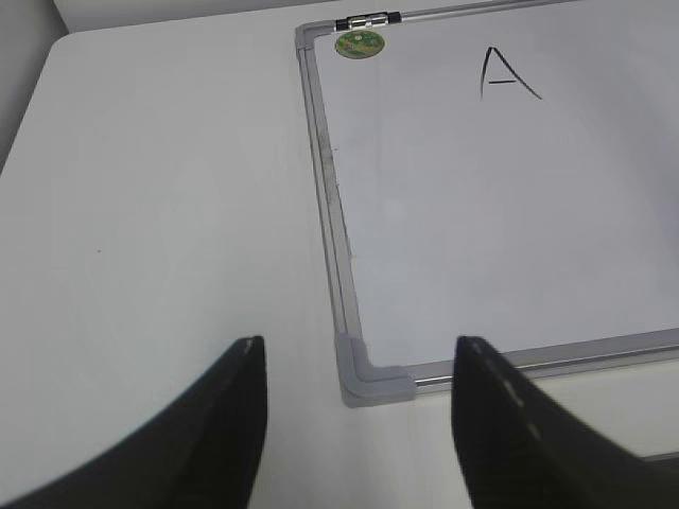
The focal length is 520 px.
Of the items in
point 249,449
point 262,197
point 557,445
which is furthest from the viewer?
point 262,197

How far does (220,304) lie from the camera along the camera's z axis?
0.398m

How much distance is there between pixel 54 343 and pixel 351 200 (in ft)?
0.833

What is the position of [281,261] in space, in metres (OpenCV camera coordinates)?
(-0.047, 0.020, 0.419)

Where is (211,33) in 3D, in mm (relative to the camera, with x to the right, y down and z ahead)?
(-155, -247, 636)

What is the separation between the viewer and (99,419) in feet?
1.148

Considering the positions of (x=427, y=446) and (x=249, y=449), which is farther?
(x=427, y=446)

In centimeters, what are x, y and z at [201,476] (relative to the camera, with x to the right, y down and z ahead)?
(-2.0, 3.5, 7.7)

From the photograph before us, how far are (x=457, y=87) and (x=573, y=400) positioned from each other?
0.325 meters

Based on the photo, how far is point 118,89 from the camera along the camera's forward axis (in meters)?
0.580

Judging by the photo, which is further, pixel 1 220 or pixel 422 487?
pixel 1 220

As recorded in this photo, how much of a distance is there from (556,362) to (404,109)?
0.282 meters

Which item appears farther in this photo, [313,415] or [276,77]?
[276,77]

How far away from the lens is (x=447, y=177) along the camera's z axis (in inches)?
18.07

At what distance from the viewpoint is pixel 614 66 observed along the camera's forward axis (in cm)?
53.7

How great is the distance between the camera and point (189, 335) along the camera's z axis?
0.384m

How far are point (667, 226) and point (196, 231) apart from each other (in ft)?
1.243

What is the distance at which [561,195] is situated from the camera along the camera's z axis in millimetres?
437

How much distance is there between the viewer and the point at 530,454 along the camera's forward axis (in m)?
0.075

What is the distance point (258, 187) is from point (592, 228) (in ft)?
0.923

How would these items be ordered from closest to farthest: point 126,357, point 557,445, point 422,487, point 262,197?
1. point 557,445
2. point 422,487
3. point 126,357
4. point 262,197

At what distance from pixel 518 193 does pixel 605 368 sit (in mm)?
157

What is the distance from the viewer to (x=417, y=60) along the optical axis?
567 mm
